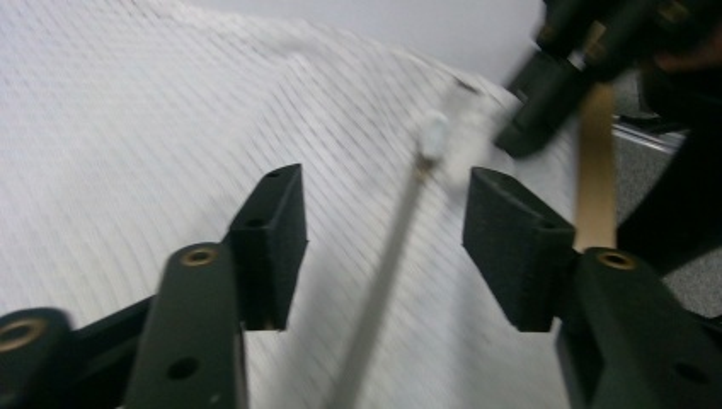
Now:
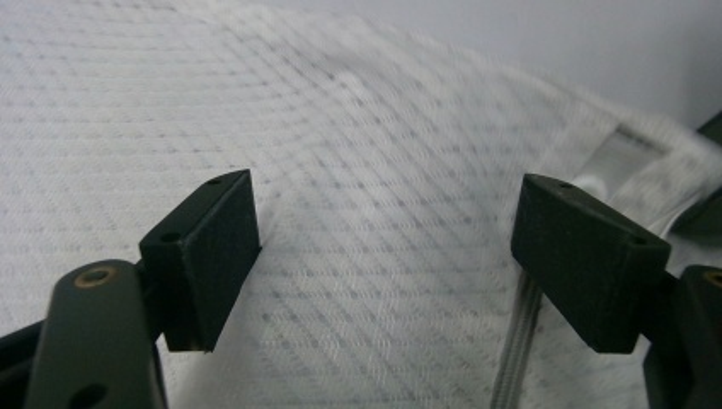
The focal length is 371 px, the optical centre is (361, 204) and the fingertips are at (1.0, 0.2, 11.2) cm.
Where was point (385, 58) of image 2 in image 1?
[320, 43]
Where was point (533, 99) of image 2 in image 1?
[410, 67]
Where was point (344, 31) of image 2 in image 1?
[294, 28]
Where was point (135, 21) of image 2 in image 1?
[143, 25]
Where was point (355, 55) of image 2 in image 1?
[301, 42]
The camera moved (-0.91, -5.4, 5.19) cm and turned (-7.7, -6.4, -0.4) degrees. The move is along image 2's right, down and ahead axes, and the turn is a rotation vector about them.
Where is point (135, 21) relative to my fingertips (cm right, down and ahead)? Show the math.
Match in image 1: (143, 25)
Lens distortion: small
Without the rotation = (143, 25) rotated by (7.7, 6.4, 0.4) degrees = (183, -29)
Disparity in y = -29 − 21 = -50 px
Pixels from centre = -29 − 204 = -233 px
Depth = (focal length × move down − pixels from centre × move ahead) / disparity = (371 × (-5.4) − (-233) × 5.19) / (-50) = (-2003.4 − (-1209.27)) / (-50) = -794.13 / (-50) = 15.9 cm
Right of the camera = (x − centre x) × depth / focal length = (135 − 361) × 15.9 / 371 = -9.7 cm
Down from the camera = (y − centre y) × depth / focal length = (21 − 204) × 15.9 / 371 = -7.8 cm
From the fingertips = (right, down, depth) − fingertips = (-9.7, -7.8, 15.9) − (1.0, 0.2, 11.2) = (-10.7, -8.0, 4.7) cm
Would the fingertips close on that exact spot? no
